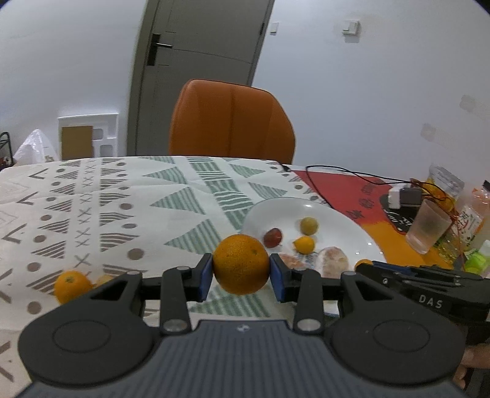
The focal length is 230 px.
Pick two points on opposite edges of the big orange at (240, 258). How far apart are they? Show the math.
True size ≈ 3.9 cm
Edge pixels: (240, 234), (242, 295)
Size in pixels = √((242 − 240)² + (295 − 234)²) = 61 px
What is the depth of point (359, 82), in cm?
82.7
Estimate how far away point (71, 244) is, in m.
0.21
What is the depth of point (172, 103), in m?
1.47
